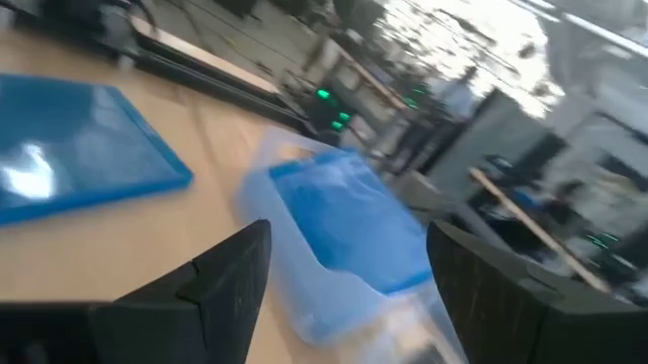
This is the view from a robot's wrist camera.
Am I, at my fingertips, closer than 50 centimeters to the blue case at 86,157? yes
